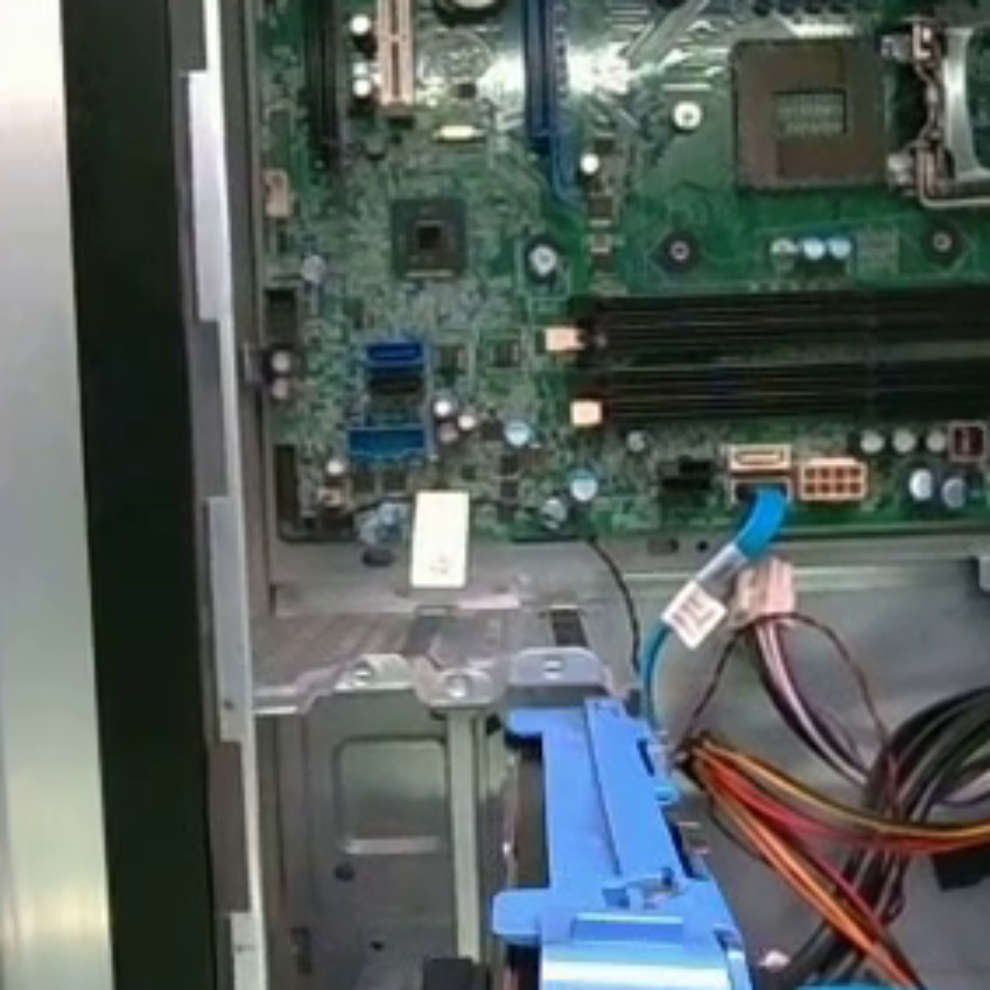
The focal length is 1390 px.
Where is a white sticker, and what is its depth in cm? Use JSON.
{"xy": [439, 512], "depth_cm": 34.2}
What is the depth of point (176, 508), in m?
0.243
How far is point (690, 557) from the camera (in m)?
0.402
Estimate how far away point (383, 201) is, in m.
0.393
